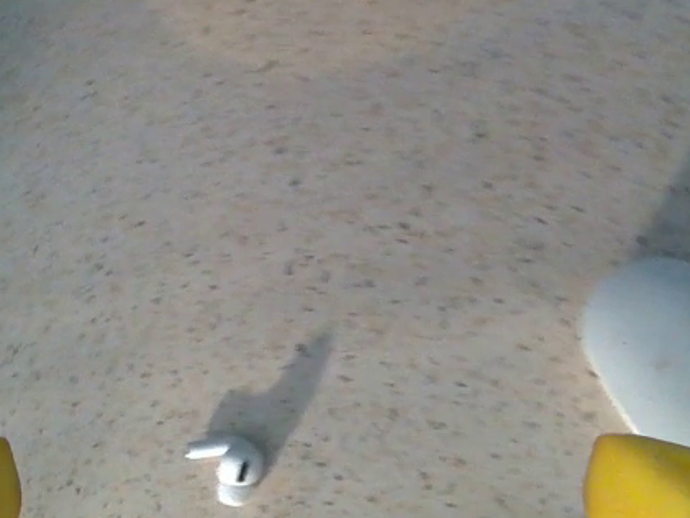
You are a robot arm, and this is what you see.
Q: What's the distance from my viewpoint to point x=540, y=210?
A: 223 millimeters
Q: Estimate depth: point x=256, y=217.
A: 264 millimeters
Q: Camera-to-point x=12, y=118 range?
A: 342 millimeters
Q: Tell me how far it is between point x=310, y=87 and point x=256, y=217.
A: 61 millimeters
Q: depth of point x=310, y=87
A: 272 millimeters
